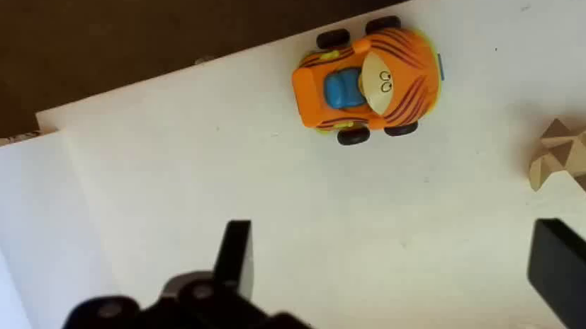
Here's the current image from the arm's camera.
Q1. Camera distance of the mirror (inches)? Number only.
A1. mirror not visible

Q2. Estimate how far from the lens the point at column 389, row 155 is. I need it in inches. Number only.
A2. 18.5

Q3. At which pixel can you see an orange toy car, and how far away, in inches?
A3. column 372, row 84, 15.7 inches

